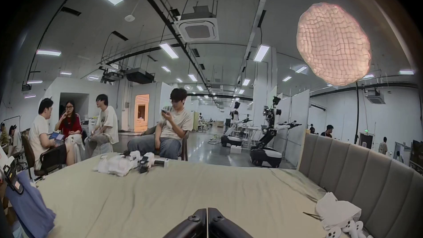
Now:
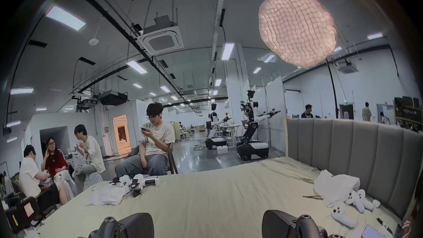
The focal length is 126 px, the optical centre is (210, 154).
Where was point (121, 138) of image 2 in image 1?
[139, 116]
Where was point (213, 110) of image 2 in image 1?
[235, 108]
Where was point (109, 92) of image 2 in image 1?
[136, 70]
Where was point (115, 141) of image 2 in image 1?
[133, 117]
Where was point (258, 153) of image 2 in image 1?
[270, 161]
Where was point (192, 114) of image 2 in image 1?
[214, 108]
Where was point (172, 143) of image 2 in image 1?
[188, 130]
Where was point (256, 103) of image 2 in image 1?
[279, 111]
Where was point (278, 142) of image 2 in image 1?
[291, 155]
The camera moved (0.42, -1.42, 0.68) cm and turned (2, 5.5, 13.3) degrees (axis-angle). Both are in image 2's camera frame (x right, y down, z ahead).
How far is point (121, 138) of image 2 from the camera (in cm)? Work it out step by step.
In image 1: (139, 116)
Lens distortion: too large to triangulate
Estimated depth ≈ 642.1 cm
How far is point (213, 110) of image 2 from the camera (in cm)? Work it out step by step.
In image 1: (235, 108)
Lens distortion: small
Corrected for the turn = (235, 108) rotated by (-2, -5.5, -13.3) degrees = (212, 110)
Shift in x = 212 - 213 = -1 px, too small to triangulate
Estimated depth ≈ 410.1 cm
